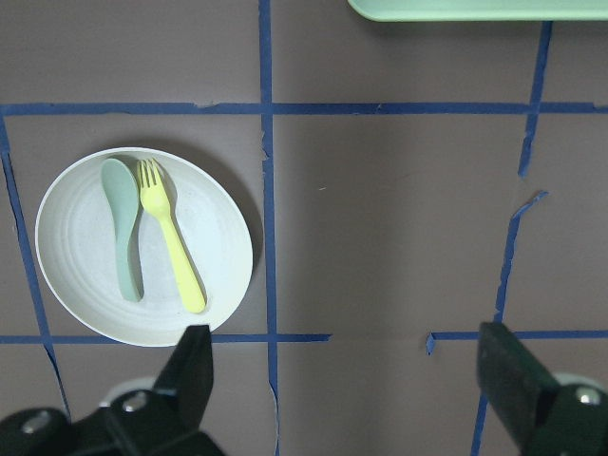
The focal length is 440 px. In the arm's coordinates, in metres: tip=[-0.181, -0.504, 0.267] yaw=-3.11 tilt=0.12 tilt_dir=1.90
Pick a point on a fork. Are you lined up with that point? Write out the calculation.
Fork: at (153, 195)
Spot straight below the gripper: (320, 177)
Offset right in the picture ≈ -0.149 m
Offset up in the picture ≈ -0.009 m
Picture right, in the arm's axes = (cos(yaw), sin(yaw)) = (cos(-3.11), sin(-3.11)) = (-1.000, -0.032)
Picture up, in the arm's axes = (-sin(yaw), cos(yaw)) = (0.032, -1.000)
Move = offset right × picture right + offset up × picture up = -0.149 × (-1.000, -0.032) + (-0.009) × (0.032, -1.000) = (0.149, 0.014) m
Target = tip + move = (-0.181, -0.504) + (0.149, 0.014) = (-0.032, -0.490) m
Distance to move = √(0.149² + 0.014²) = 0.150 m
Lined up (within 0.02 m)? 0.150 ≥ 0.02, so no
